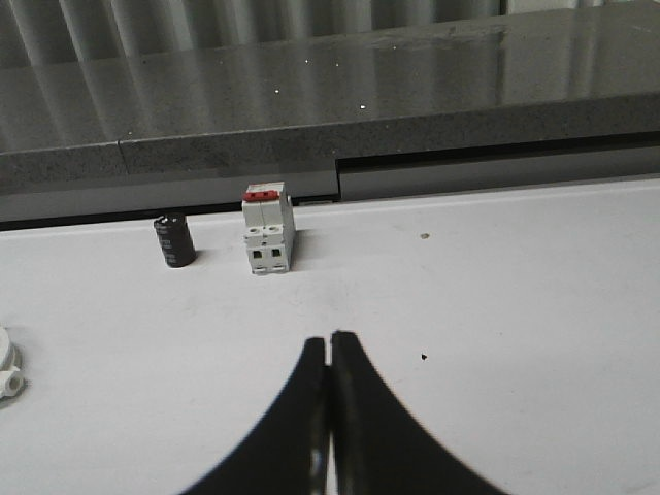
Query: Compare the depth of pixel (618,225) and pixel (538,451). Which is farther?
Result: Pixel (618,225)
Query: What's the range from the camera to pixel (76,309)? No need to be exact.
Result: 453 mm
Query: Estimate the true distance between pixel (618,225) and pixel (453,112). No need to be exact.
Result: 186 mm
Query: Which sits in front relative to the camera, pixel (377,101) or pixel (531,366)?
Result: Pixel (531,366)
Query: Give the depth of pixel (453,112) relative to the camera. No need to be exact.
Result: 505 mm
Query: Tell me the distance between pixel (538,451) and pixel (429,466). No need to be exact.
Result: 259 mm
